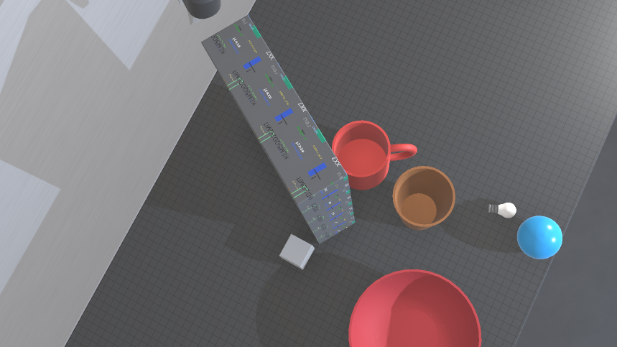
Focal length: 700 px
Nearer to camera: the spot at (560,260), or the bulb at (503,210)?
bulb at (503,210)
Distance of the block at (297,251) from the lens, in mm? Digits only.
940
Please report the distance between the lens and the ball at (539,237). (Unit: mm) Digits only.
893
